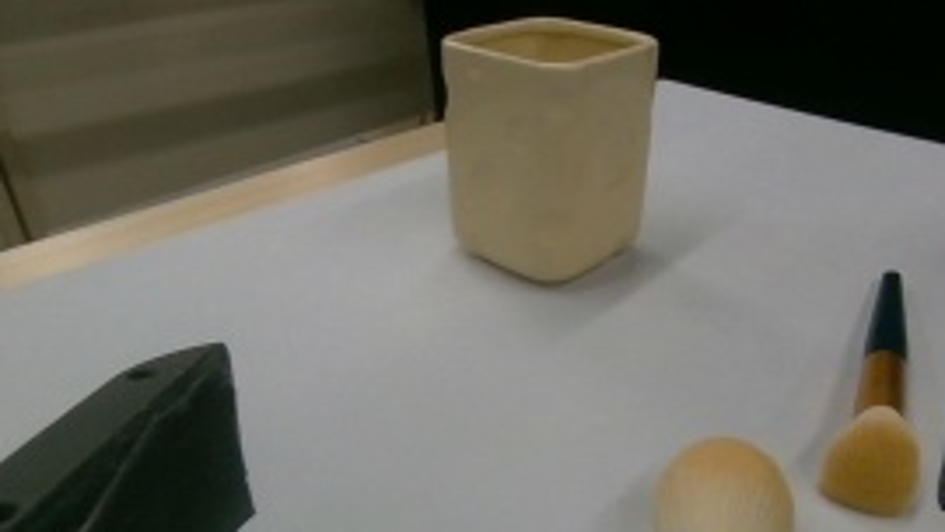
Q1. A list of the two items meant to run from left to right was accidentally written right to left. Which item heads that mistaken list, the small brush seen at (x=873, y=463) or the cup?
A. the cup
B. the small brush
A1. B

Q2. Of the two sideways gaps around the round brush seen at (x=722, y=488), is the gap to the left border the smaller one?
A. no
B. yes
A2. A

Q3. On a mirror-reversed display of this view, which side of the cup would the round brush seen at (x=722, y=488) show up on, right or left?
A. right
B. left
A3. B

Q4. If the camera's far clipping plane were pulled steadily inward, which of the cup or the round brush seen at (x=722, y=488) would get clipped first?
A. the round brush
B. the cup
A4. B

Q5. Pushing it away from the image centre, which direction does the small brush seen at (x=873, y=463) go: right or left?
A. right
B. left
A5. A

